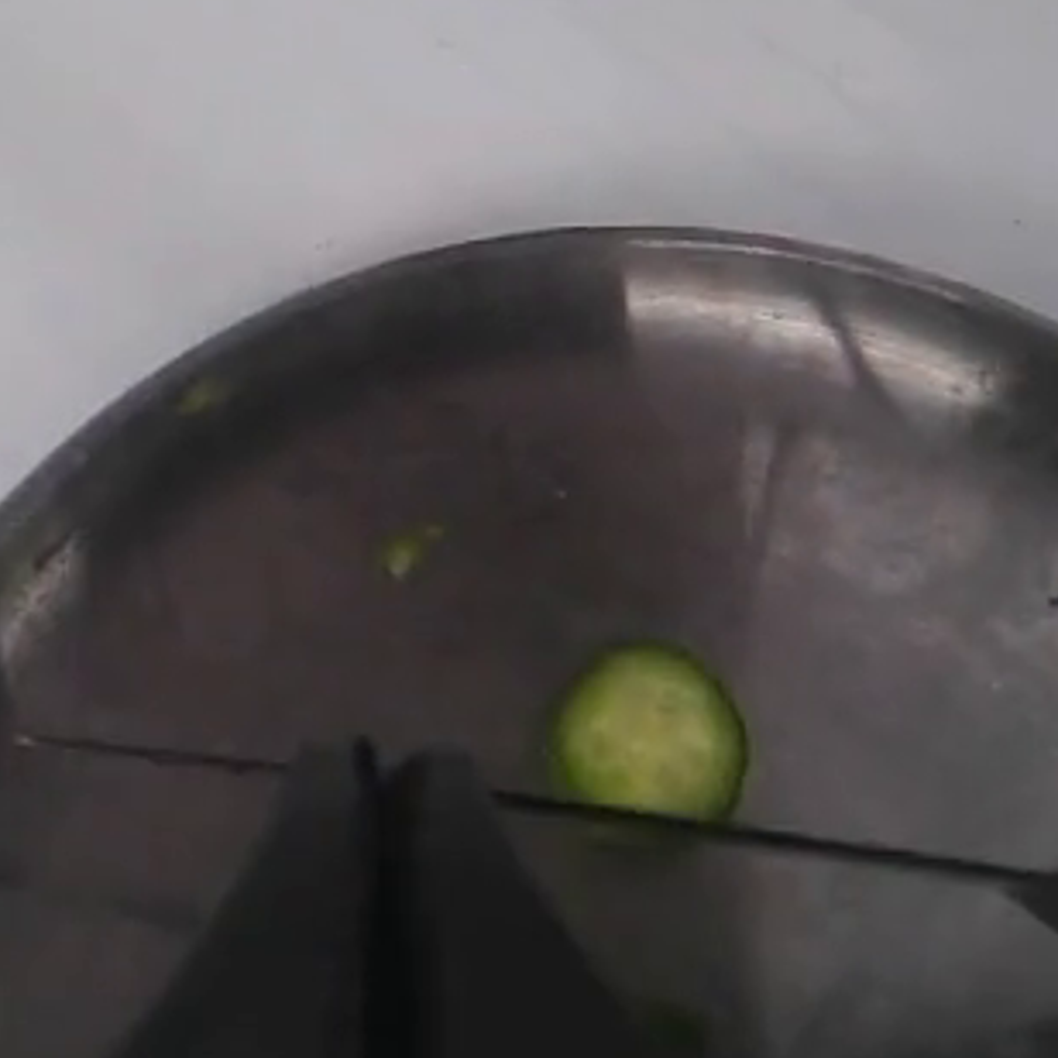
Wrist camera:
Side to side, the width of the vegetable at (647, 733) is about 2.8 centimeters.
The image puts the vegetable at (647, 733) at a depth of 23.6 centimeters.
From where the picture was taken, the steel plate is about 26.5 centimeters away.
